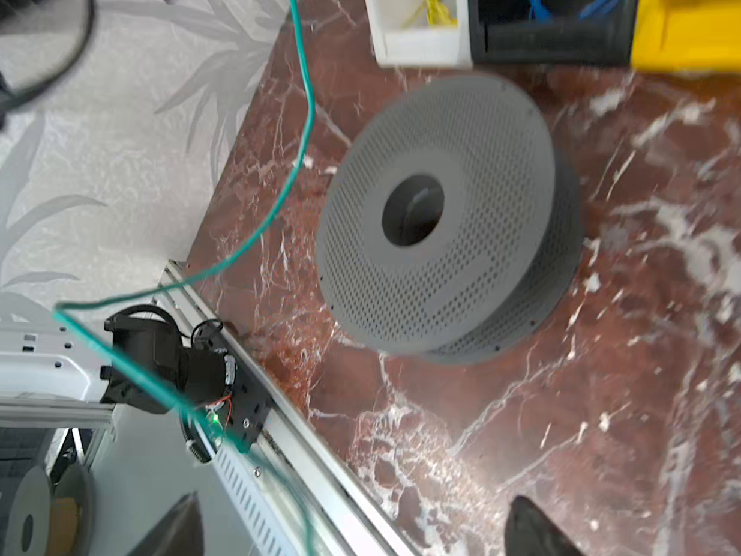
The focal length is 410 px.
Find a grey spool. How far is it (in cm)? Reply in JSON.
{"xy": [449, 242], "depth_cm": 27.2}
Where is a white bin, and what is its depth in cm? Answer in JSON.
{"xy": [405, 44], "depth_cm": 39.1}
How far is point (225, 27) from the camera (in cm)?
68.1
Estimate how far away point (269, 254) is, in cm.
53.5
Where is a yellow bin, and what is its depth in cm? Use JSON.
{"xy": [713, 21], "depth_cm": 22.0}
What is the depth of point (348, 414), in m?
0.38
